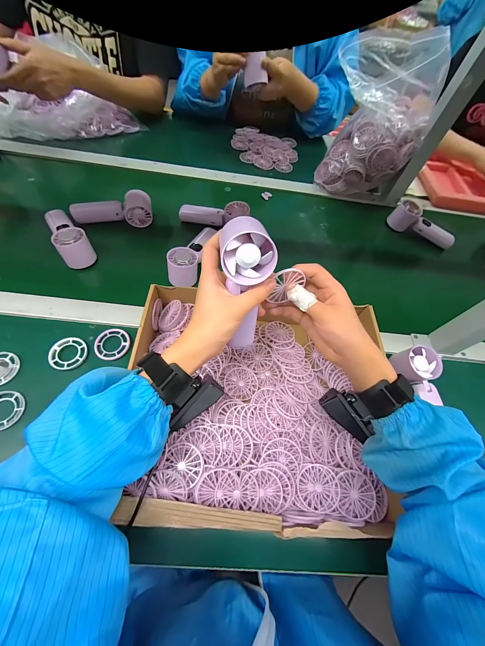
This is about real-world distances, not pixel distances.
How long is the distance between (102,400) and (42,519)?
9.2cm

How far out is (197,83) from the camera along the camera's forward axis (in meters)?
0.697

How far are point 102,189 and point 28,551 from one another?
970mm

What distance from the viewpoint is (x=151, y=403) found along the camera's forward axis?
0.245 metres

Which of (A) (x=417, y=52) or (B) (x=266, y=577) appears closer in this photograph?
(B) (x=266, y=577)

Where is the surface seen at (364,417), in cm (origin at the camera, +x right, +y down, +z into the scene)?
(14.1, 10.9, 29.8)

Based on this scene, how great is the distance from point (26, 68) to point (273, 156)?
0.566 metres

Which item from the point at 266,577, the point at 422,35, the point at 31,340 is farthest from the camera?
the point at 422,35

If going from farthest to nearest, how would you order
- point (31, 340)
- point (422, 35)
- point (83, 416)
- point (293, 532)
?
point (422, 35) → point (31, 340) → point (293, 532) → point (83, 416)

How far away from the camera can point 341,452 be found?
1.137 ft

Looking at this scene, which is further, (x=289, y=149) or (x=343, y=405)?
(x=289, y=149)

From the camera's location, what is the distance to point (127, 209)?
536 millimetres

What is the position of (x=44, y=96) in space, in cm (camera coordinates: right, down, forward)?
(-44.5, -50.8, 58.0)

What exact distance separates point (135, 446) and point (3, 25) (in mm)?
1191

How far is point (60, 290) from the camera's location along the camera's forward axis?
503 millimetres

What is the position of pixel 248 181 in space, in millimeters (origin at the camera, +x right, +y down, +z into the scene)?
(16, -374, 685)

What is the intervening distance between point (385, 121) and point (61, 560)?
2.811 ft

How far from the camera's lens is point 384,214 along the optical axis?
712 millimetres

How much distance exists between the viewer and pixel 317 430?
1.158 ft

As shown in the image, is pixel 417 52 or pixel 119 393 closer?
pixel 119 393

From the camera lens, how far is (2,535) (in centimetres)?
18.1

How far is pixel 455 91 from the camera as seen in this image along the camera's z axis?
0.484 m

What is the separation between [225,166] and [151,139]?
23.8 cm
